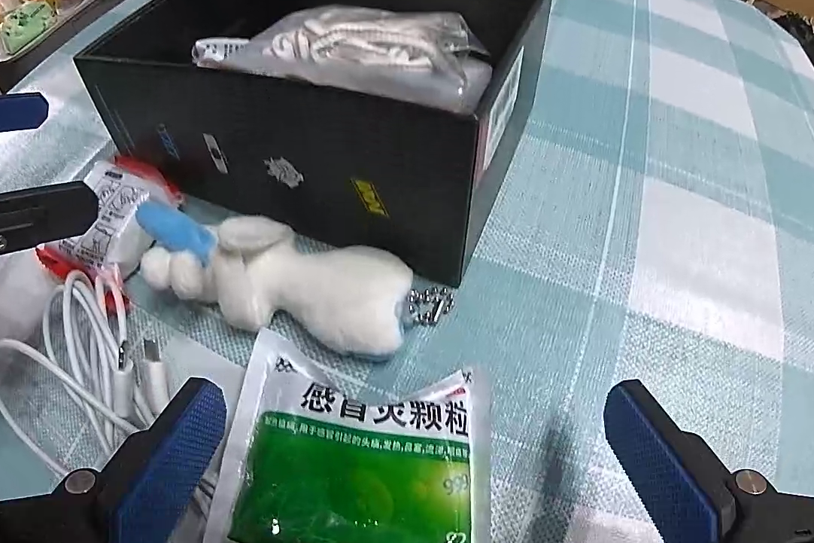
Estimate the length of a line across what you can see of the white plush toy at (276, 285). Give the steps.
Real size ≈ 3.2 cm
Endpoints: (265, 324), (292, 230)
Size in the image = sqrt((292 - 265)^2 + (324 - 230)^2) = 98 px
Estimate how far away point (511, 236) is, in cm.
17.5
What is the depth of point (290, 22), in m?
0.138
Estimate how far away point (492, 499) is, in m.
0.120
